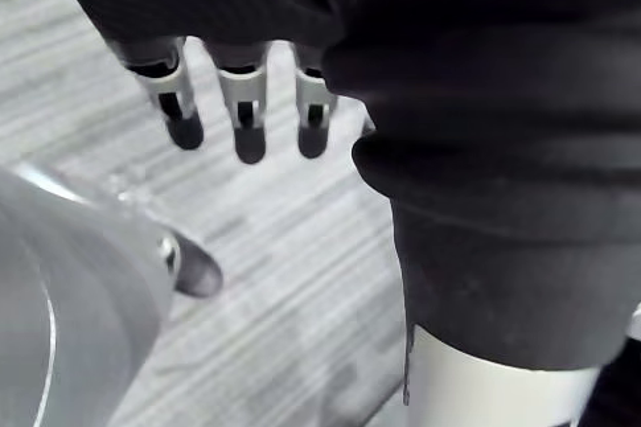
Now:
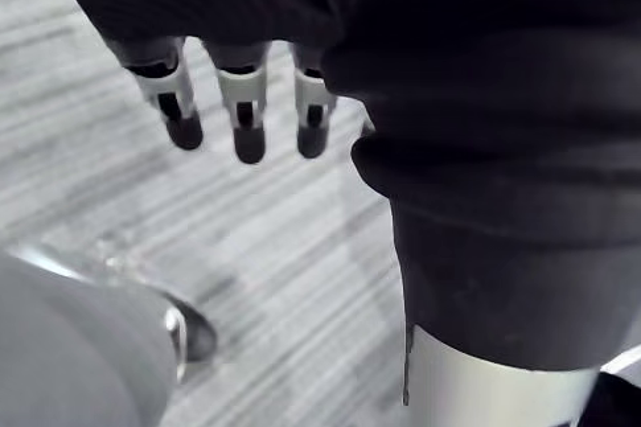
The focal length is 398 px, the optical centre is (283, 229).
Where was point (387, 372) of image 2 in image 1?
[388, 317]
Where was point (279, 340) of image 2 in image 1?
[284, 281]
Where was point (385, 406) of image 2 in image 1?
[384, 348]
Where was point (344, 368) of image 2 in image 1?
[346, 311]
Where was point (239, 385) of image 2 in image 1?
[244, 321]
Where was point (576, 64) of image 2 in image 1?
on the gripper
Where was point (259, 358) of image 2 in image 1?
[264, 297]
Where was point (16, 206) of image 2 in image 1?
[28, 137]
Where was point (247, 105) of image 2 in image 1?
on the gripper
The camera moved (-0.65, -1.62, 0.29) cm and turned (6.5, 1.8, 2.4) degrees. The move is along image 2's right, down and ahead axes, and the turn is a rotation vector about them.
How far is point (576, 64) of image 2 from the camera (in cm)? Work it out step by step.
In image 1: it moves with the camera, so can't triangulate
Depth ≈ 4.1 cm
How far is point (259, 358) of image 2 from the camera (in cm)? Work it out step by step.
In image 1: (264, 297)
Lens distortion: small
Corrected for the turn = (264, 297) rotated by (-6.5, -1.8, -2.4) degrees = (255, 346)
Parallax in y = 346 - 358 = -12 px
Pixels from centre = 346 - 229 = 117 px
Depth = (focal length · move down - pixels from centre · move ahead) / parallax = (398 · (-1.62) - 117 · 0.29) / (-12) = (-644.76 - 33.93) / (-12) = -678.69 / (-12) = 56.6 cm
